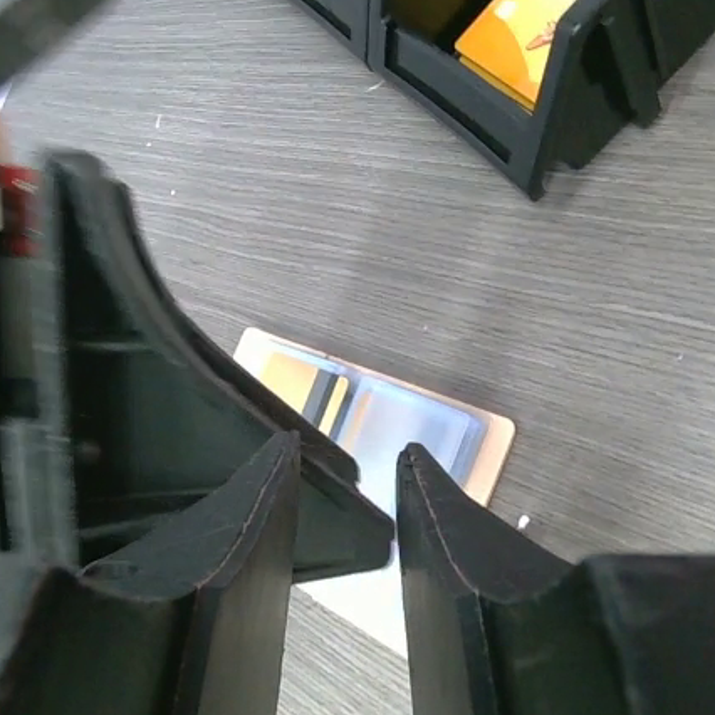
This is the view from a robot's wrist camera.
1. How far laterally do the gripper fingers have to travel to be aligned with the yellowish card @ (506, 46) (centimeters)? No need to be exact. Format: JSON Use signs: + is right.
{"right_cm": 7}
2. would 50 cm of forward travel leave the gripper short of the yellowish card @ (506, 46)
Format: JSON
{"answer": false}
